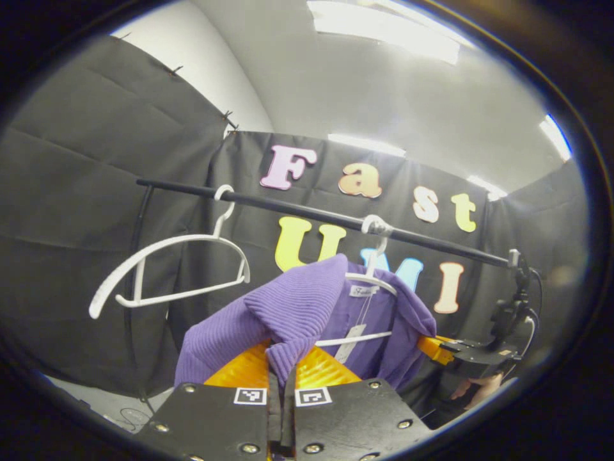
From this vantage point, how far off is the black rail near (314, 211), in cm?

It's about 30.3 centimetres away.

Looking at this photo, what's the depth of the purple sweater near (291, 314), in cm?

Maybe 13.2 centimetres.

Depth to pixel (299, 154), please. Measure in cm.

Looks like 115.4 centimetres.

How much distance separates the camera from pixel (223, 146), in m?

It's about 1.142 metres away.

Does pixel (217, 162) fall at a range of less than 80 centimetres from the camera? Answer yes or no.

no

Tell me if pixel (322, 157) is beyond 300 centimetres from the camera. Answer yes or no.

no

